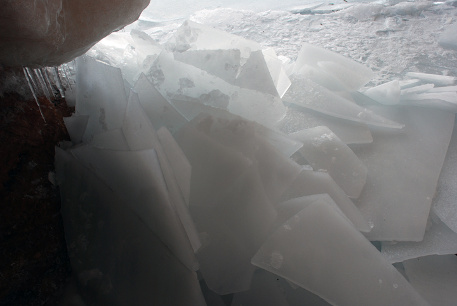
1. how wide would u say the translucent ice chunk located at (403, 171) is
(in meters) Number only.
0.40
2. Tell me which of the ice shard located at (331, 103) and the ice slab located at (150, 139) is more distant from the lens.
ice shard
